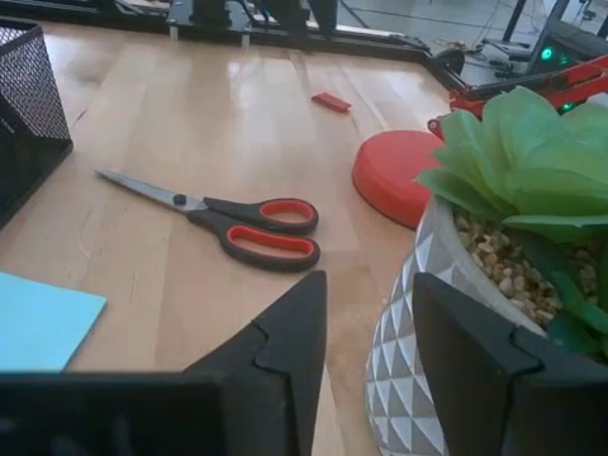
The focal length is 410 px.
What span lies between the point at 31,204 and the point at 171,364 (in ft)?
0.584

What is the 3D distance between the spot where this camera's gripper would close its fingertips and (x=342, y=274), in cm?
17.8

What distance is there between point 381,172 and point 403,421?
0.741 ft

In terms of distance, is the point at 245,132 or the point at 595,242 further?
the point at 245,132

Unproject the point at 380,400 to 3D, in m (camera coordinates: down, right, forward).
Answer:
(0.082, 0.037, 0.192)

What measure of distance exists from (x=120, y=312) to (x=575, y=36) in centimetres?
440.3

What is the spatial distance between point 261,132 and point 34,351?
29.7 centimetres

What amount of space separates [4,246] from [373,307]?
239mm

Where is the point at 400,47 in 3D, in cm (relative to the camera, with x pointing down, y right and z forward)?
(-33.2, 17.9, 73.5)

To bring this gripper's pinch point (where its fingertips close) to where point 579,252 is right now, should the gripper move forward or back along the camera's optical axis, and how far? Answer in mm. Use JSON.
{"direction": "forward", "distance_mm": 23}

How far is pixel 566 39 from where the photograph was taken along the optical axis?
11.370ft

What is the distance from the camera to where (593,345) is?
10.4 centimetres

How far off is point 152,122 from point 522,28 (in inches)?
226.59

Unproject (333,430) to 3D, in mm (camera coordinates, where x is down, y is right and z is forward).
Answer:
(99, 15, 199)

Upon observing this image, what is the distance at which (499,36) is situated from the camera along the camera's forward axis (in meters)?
4.790

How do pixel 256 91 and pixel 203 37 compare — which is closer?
pixel 256 91

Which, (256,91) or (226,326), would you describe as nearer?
(226,326)

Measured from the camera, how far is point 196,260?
28.0 centimetres

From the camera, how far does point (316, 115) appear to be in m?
0.493

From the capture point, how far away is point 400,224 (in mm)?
342

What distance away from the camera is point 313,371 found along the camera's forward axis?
0.265ft

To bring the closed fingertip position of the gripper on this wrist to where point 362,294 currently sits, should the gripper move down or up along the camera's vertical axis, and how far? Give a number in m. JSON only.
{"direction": "down", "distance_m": 0.026}

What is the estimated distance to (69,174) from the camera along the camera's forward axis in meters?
0.340

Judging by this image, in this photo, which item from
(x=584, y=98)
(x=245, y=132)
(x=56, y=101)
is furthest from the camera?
(x=245, y=132)

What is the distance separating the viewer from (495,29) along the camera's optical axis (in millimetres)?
4754

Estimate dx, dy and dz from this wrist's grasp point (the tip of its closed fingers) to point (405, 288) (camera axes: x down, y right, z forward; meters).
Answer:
(0.006, 0.024, 0.054)

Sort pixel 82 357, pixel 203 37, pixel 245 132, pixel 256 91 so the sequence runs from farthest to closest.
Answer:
pixel 203 37
pixel 256 91
pixel 245 132
pixel 82 357
